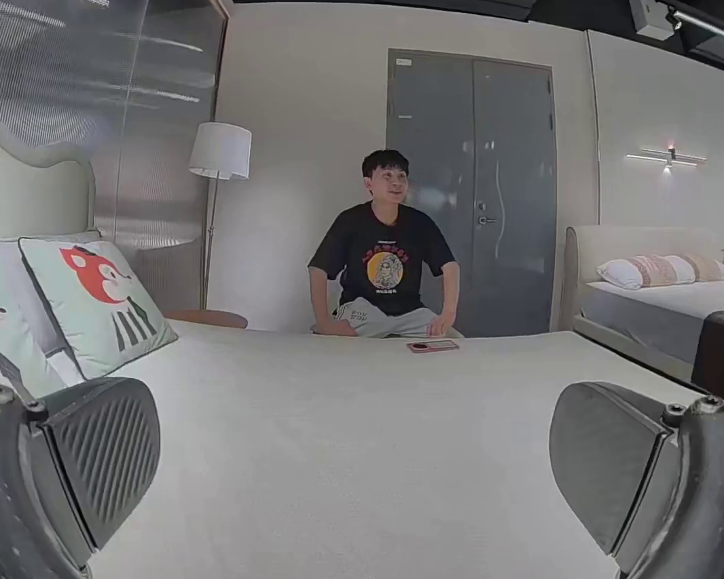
In this image, which is closer: the spot at pixel (262, 279) or the spot at pixel (387, 424)?

the spot at pixel (387, 424)

depth of the spot at pixel (267, 327)
In feet, please.

approx. 9.5 ft

From the camera, how far is the spot at pixel (594, 302)? In feet, please.

approx. 8.5 ft

Tell me the distance from the viewpoint to the spot at pixel (316, 94). In feet, please.

approx. 8.8 ft

Give me the range from the camera to the spot at pixel (242, 406). In feet, please.

approx. 2.6 ft

From this vantage point, how far off is the spot at pixel (159, 15)? In feet, please.

approx. 5.3 ft

